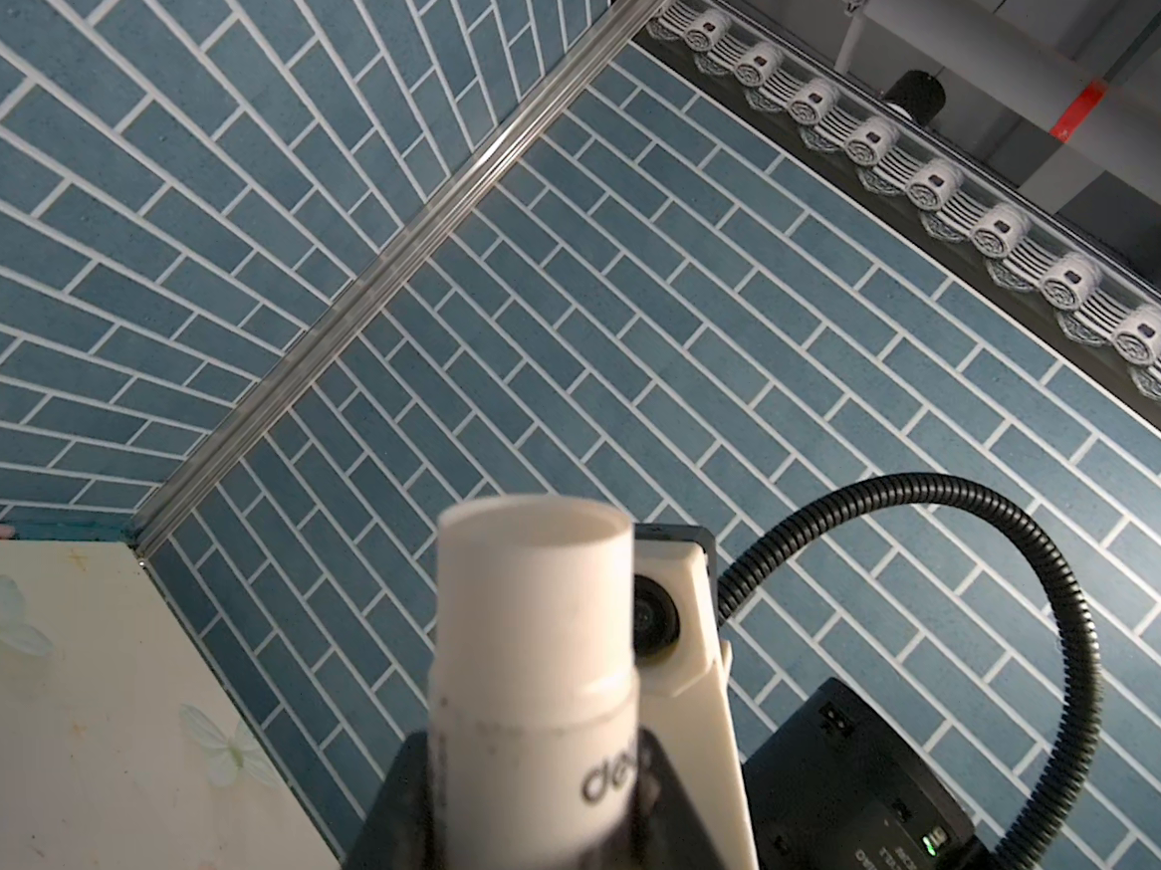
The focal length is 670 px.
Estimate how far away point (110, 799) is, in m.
0.500
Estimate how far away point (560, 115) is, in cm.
84.3
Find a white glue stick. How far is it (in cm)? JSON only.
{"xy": [534, 667], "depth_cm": 6.9}
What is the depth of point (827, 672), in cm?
65.5
